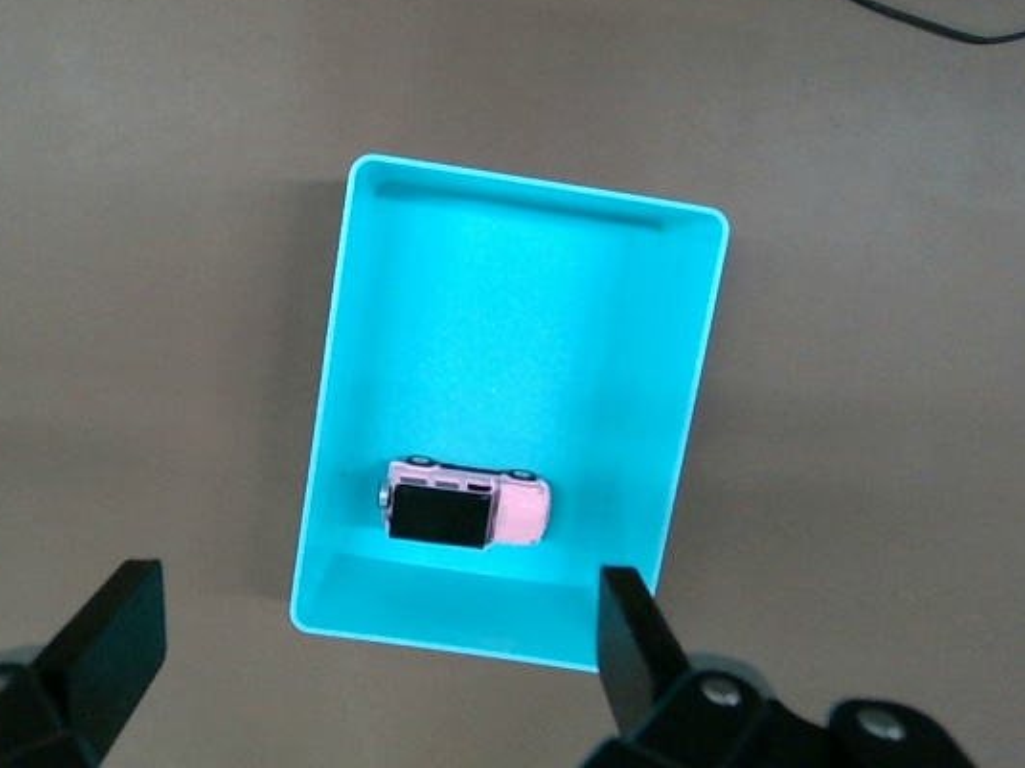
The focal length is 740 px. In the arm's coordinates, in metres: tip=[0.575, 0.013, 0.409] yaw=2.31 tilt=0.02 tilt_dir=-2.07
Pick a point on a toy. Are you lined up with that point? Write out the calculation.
Toy: at (433, 500)
Where the gripper would land: (420, 335)
Offset right in the image ~ 0.009 m
Offset up in the image ~ -0.114 m
Image right, in the arm's axes = (cos(yaw), sin(yaw)) = (cos(2.31), sin(2.31)) = (-0.674, 0.739)
Image up, in the arm's axes = (-sin(yaw), cos(yaw)) = (-0.739, -0.674)
Move = offset right * image right + offset up * image up = 0.009 * (-0.674, 0.739) + (-0.114) * (-0.739, -0.674) = (0.078, 0.083) m
New position = tip + move = (0.575, 0.013) + (0.078, 0.083) = (0.653, 0.096) m
Distance to move = sqrt(0.078**2 + 0.083**2) = 0.114 m
Lined up (within 0.02 m)? 0.114 >= 0.02, so no
